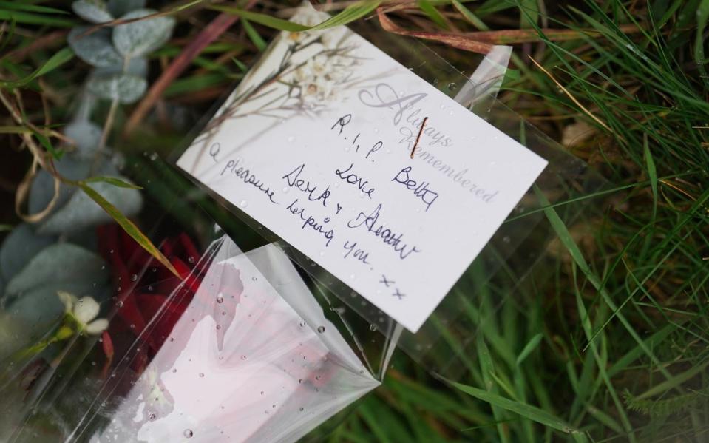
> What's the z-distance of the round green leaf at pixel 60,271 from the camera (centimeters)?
About 33.1 centimeters.
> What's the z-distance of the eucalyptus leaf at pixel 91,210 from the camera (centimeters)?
About 34.1 centimeters.
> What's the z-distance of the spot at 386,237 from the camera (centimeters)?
About 30.6 centimeters.
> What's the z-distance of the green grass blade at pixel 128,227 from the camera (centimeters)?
About 31.3 centimeters.
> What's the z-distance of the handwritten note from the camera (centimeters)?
About 31.2 centimeters.
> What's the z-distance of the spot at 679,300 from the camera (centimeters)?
About 33.8 centimeters.
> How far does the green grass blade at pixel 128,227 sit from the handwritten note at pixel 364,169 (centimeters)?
About 7.9 centimeters.
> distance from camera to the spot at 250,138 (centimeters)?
About 32.0 centimeters.
